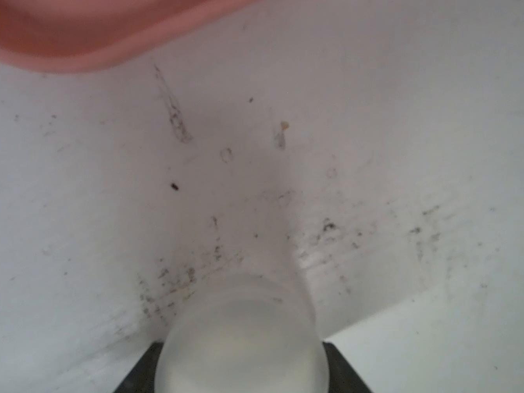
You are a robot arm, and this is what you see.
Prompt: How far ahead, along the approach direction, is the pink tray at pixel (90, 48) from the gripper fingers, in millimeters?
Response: 12 mm more.

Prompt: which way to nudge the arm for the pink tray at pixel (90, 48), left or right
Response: Confirmed: left.

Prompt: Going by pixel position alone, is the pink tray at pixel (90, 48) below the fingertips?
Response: No.

